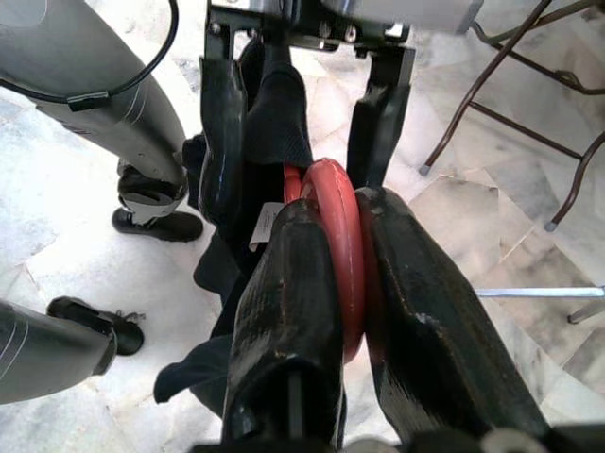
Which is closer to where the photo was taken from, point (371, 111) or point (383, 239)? Point (383, 239).
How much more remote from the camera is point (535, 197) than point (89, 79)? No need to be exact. 82 cm.
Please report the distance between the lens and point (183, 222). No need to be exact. 80 cm.
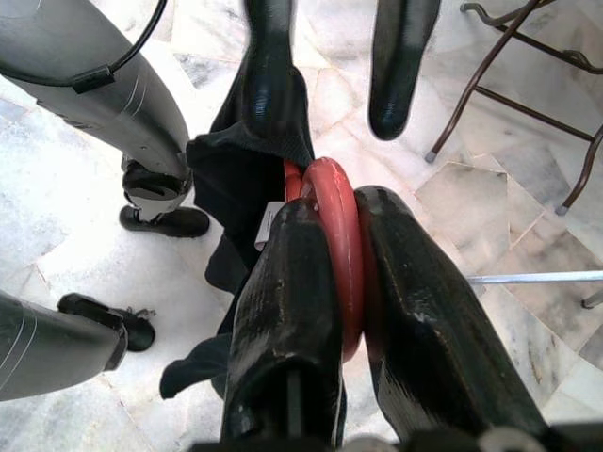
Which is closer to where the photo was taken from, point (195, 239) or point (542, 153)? Point (195, 239).
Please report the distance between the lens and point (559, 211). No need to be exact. 106 cm.
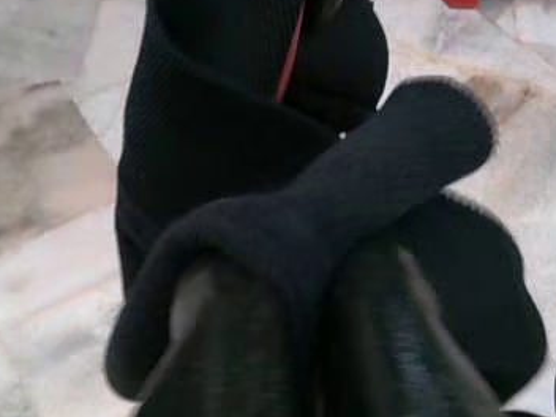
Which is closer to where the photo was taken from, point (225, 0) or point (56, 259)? Point (225, 0).
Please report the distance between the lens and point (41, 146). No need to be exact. 104 cm.
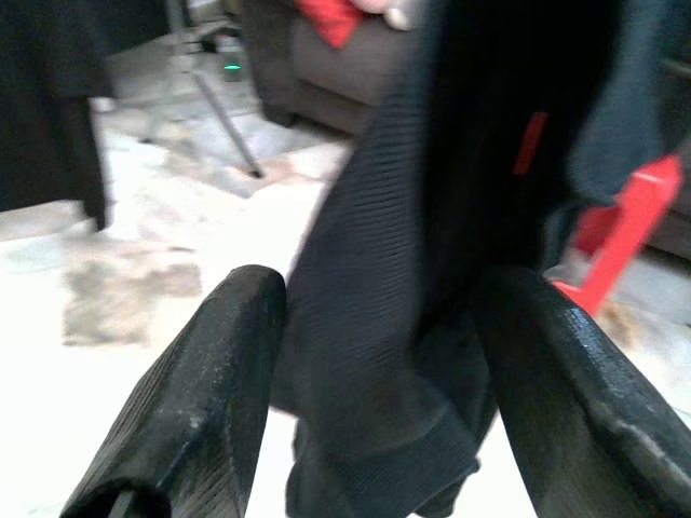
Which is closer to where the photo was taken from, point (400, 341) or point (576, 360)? Point (576, 360).
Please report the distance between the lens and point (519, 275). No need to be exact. 8 cm.
